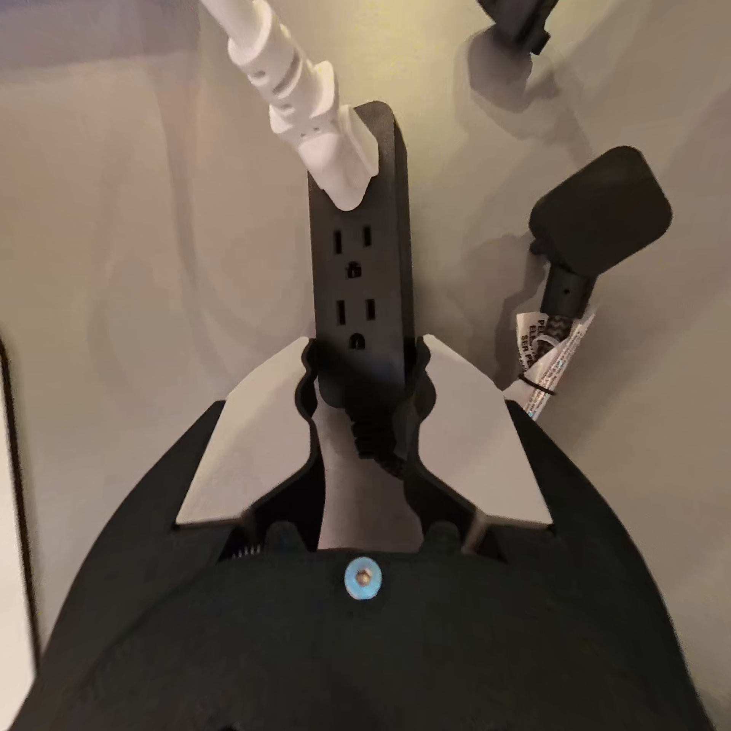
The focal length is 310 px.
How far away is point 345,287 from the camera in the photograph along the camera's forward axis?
0.13m

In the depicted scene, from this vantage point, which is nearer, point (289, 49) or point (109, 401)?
point (289, 49)

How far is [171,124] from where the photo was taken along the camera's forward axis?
153 millimetres

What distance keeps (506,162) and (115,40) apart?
0.666 feet

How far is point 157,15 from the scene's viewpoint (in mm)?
152

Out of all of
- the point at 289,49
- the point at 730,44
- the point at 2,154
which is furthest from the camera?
the point at 2,154

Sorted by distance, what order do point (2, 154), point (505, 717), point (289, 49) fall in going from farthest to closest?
point (2, 154) → point (289, 49) → point (505, 717)

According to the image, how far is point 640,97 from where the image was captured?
14.0 centimetres

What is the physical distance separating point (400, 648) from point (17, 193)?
0.25 meters

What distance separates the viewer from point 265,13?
0.229 feet

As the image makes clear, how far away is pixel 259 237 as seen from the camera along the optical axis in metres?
0.15

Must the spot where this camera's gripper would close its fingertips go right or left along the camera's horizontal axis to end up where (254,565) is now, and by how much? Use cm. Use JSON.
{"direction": "left", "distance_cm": 1.8}

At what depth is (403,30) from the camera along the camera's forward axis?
0.15 m

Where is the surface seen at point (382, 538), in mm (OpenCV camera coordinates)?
(9, 86, 153)

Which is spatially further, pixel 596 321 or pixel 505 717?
pixel 596 321

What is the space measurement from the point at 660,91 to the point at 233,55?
0.608ft

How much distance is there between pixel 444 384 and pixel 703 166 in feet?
0.55

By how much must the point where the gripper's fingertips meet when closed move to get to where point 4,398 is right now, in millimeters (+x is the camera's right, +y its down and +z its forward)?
(-189, 28, 18)

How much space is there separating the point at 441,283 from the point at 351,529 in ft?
0.42

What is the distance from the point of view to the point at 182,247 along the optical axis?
0.509ft

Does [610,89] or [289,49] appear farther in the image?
[610,89]

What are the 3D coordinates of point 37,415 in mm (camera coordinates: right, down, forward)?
(-173, 26, 162)

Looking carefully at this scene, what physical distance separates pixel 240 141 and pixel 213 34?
0.05 m

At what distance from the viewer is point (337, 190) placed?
0.11m

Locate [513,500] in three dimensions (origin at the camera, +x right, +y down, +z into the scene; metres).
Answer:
(0.031, 0.028, 0.064)

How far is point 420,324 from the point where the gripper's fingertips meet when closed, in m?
0.03

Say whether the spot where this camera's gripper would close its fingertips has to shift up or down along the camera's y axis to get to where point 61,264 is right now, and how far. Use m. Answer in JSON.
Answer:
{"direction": "up", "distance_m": 0.041}
